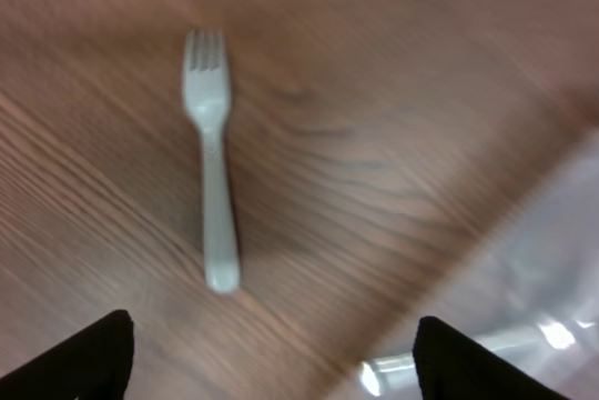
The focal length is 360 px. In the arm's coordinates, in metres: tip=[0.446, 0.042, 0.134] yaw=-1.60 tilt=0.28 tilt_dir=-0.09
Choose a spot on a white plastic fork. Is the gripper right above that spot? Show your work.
White plastic fork: pixel (206, 87)
Going straight down, the gripper lands at: (271, 216)
Offset right in the picture ≈ -0.039 m
Offset up in the picture ≈ 0.079 m
Picture right, in the arm's axes = (cos(yaw), sin(yaw)) = (cos(-1.60), sin(-1.60)) = (-0.029, -1.000)
Picture up, in the arm's axes = (-sin(yaw), cos(yaw)) = (1.000, -0.029)
Move = offset right * picture right + offset up * picture up = -0.039 * (-0.029, -1.000) + 0.079 * (1.000, -0.029) = (0.080, 0.037) m
Target = tip + move = (0.446, 0.042) + (0.080, 0.037) = (0.526, 0.079) m
Distance to move = sqrt(0.080^2 + 0.037^2) = 0.088 m
Lined up (within 0.02 m)? 0.088 >= 0.02, so no
